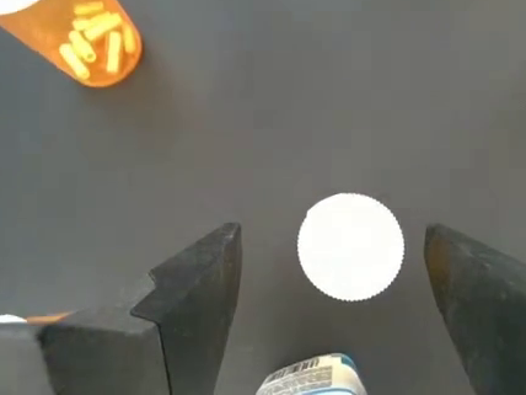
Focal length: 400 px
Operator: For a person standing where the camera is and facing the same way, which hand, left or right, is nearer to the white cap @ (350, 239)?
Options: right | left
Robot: right
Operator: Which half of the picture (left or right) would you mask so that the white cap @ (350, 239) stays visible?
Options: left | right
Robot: left
